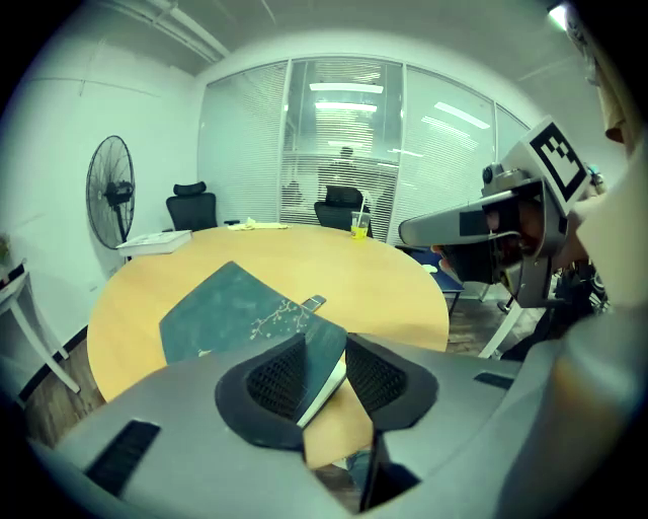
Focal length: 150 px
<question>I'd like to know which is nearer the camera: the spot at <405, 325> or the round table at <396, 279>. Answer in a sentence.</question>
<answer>From the camera's viewpoint, the closer of the spot at <405, 325> and the round table at <396, 279> is the spot at <405, 325>.</answer>
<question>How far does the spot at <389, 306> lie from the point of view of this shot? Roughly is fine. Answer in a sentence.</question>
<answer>In this image, the depth of the spot at <389, 306> is roughly 252 mm.</answer>
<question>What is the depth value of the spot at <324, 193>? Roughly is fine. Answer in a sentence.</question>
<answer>The range from the camera to the spot at <324, 193> is 1325 mm.</answer>
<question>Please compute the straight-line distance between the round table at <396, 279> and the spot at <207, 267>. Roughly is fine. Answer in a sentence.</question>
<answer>The round table at <396, 279> and the spot at <207, 267> sit about 465 mm from each other.</answer>
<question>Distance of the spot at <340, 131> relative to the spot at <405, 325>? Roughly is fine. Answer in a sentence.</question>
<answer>As the crow flies, the spot at <405, 325> to the spot at <340, 131> is 1508 mm.</answer>
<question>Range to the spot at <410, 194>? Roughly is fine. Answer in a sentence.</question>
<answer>In camera coordinates, the spot at <410, 194> has a depth of 1210 mm.</answer>
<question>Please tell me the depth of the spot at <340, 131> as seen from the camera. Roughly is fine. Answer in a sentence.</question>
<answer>The distance from the camera to the spot at <340, 131> is 1100 mm.</answer>
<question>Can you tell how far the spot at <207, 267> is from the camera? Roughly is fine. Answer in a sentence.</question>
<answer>From the look of it, the spot at <207, 267> is 318 mm from the camera.</answer>
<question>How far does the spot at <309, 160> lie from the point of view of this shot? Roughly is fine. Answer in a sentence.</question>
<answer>The distance from the camera to the spot at <309, 160> is 1226 mm.</answer>
